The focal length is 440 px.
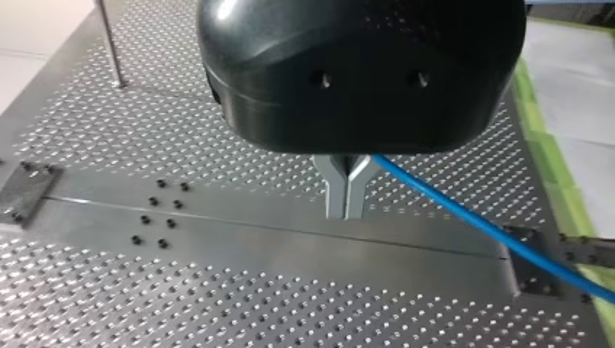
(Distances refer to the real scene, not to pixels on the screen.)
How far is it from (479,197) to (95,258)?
0.49 metres

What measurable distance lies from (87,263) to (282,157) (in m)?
0.28

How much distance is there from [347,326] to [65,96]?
1.759 ft

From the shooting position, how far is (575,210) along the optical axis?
0.62 m

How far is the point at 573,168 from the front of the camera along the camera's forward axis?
67.7cm

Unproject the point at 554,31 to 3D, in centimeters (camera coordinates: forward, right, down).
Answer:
(99.3, 54.4, -35.2)

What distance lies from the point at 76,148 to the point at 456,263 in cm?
51.9

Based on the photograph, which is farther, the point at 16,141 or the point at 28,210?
the point at 16,141

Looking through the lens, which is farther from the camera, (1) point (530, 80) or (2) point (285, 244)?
(1) point (530, 80)

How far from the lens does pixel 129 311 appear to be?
0.46 m

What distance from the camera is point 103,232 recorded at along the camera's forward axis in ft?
1.69

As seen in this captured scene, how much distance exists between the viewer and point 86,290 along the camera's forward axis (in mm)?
465

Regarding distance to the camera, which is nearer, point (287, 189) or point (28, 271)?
point (28, 271)

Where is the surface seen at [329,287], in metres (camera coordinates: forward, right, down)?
(0.497, 0.020, 0.113)

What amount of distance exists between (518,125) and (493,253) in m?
0.28

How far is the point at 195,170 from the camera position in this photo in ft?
1.95

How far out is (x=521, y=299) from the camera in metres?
0.51

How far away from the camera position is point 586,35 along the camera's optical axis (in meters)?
1.00

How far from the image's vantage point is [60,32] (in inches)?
66.93

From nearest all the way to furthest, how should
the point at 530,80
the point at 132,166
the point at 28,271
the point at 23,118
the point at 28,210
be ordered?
the point at 28,271 < the point at 28,210 < the point at 132,166 < the point at 23,118 < the point at 530,80

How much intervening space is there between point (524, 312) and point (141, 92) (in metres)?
0.62

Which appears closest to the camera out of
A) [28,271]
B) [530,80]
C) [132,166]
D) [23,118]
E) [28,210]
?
[28,271]

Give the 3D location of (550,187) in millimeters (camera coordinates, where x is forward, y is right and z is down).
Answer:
(643, 346, 0)
